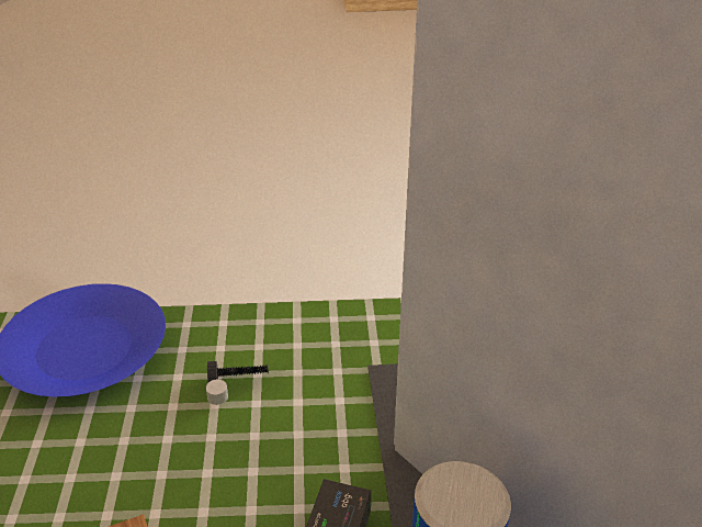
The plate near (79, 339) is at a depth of 84 cm.
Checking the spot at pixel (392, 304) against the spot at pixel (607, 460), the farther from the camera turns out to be the spot at pixel (392, 304).
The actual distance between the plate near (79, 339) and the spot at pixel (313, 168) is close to 176 cm.
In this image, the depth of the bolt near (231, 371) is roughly 78 cm.
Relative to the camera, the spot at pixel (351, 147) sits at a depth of 266 cm.
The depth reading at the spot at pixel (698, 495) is 46 cm.
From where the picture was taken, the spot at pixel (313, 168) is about 254 cm away.
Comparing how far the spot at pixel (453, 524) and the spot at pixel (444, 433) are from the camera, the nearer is the spot at pixel (453, 524).
